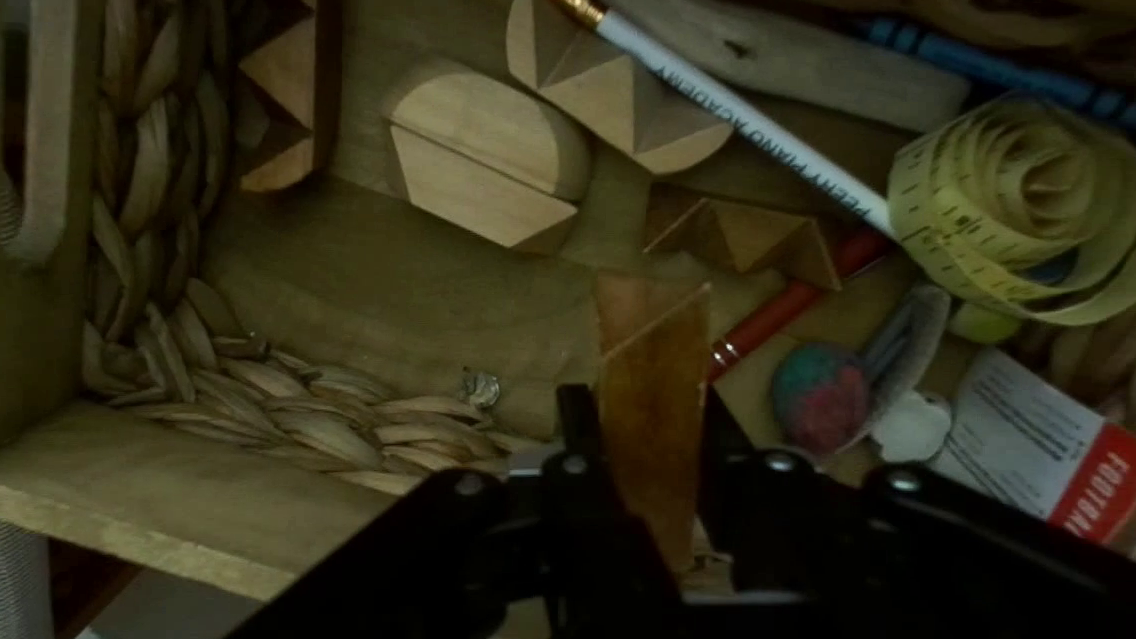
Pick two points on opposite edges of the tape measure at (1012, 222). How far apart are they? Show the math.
Real span ≈ 5.6 cm
Opposite edges: (1004, 313), (1025, 98)
Span in pixels = √((1025 − 1004)² + (313 − 98)²) = 216 px
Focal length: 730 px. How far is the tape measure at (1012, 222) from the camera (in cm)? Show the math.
Distance from the camera = focal length × real span ÷ span in pixels = 730 × 5.6 ÷ 216 = 18.9 cm
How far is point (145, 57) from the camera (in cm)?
19.3
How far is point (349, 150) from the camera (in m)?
0.25
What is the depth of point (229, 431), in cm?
23.2
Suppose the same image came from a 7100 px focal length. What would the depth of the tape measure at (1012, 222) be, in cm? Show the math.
Distance from the camera = focal length × real span ÷ span in pixels = 7100 × 5.6 ÷ 216 = 184.1 cm
